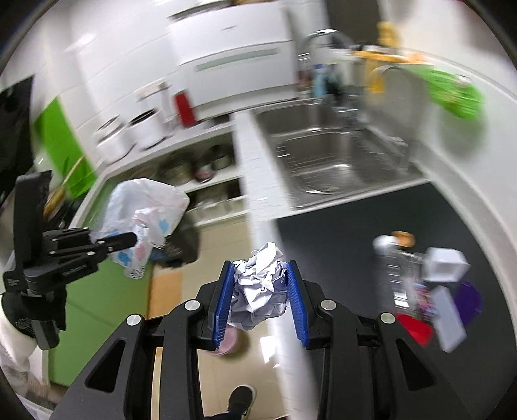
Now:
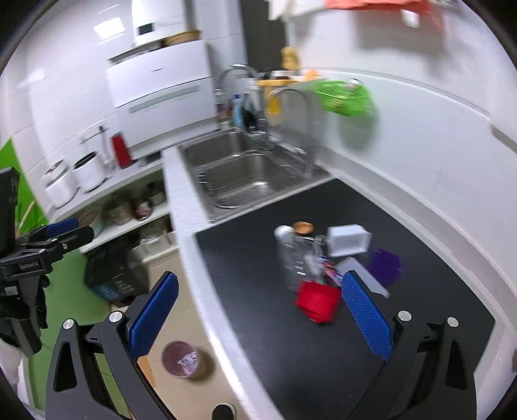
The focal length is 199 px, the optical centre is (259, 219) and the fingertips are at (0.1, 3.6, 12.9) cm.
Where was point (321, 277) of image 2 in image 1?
[417, 305]
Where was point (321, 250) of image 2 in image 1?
[417, 271]
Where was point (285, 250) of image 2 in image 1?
[382, 264]
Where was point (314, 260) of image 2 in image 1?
[413, 284]
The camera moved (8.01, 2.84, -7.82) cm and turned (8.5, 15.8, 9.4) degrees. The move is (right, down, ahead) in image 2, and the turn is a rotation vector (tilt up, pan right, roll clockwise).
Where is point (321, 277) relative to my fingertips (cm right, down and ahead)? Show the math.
Same point in image 1: (417, 305)
Lens distortion: too large to triangulate
Estimated depth ≈ 30.9 cm
Right of the camera ≈ 10.3 cm
Down from the camera ≈ 9.6 cm
From the fingertips = (right, down, depth) - fingertips = (10.3, 9.6, 30.9) - (0.1, 3.6, 12.9) = (10.2, 6.0, 18.0) cm
Between the fingers? no
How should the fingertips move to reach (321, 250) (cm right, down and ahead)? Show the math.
Same point in image 1: (417, 271)
Lens distortion: too large to triangulate
Estimated depth ≈ 36.9 cm
Right of the camera ≈ 11.9 cm
Down from the camera ≈ 5.9 cm
From the fingertips = (right, down, depth) - fingertips = (11.9, 5.9, 36.9) - (0.1, 3.6, 12.9) = (11.8, 2.3, 24.0) cm
Between the fingers? no
